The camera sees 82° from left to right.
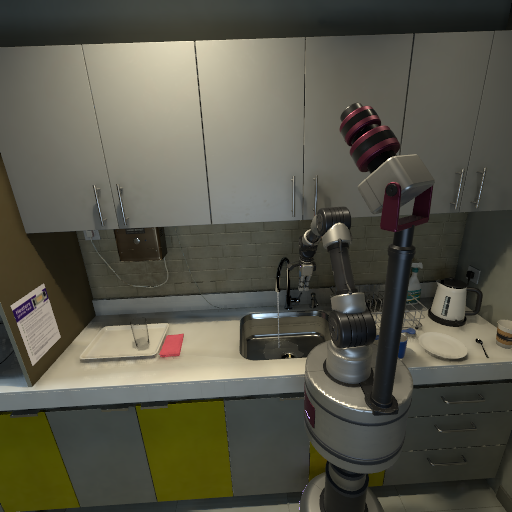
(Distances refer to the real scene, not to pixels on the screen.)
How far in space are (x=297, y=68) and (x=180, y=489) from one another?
2.029 metres

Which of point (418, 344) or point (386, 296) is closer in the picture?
point (386, 296)

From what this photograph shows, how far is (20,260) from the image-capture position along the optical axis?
4.055 feet

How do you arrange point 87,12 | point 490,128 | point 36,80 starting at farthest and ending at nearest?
point 87,12
point 490,128
point 36,80

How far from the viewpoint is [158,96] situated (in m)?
1.113

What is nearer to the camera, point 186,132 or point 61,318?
point 186,132

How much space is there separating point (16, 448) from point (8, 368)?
0.376 metres

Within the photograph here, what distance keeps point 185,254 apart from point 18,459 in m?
1.257

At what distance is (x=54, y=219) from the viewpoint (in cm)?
125.3

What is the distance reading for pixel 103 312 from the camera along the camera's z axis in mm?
1805

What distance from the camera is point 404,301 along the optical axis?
28.32 inches

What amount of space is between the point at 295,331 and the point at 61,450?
131.4 cm

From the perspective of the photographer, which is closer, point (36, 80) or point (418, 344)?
point (36, 80)

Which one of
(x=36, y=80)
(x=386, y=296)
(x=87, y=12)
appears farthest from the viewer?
(x=87, y=12)

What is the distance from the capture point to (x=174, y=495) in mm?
1536

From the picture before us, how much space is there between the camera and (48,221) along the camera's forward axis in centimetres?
125.5

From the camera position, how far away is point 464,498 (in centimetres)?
159.5

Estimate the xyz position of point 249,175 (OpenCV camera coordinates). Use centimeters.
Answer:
(-2.7, -33.5, 122.4)

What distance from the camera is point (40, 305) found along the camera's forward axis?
1.339 meters

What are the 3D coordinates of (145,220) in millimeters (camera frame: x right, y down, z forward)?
(-477, -153, 1271)

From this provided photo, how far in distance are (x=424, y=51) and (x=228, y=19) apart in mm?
857

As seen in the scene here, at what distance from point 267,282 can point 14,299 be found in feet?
3.982

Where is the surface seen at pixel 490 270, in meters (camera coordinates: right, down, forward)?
(1.250, 0.077, 1.568)
